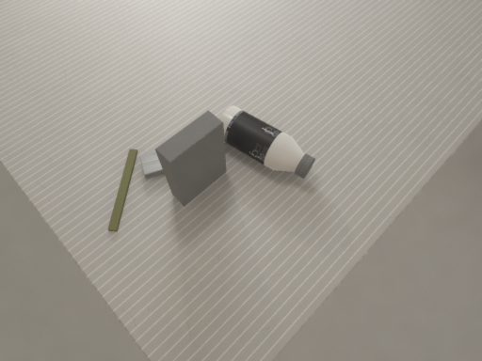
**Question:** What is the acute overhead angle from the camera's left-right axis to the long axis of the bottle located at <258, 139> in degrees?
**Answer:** 35

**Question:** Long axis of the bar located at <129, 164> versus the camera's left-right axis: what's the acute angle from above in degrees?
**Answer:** 86

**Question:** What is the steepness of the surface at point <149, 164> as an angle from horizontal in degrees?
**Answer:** 0

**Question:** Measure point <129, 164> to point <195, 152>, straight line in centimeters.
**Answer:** 14.0

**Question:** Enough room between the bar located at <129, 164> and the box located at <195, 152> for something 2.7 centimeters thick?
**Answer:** yes

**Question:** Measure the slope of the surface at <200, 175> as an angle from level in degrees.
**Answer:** 90

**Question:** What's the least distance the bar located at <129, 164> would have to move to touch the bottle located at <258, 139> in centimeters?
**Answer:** 11.2

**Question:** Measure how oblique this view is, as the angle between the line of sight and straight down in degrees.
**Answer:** 29

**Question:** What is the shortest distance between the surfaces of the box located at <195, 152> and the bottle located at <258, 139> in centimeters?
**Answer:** 2.4

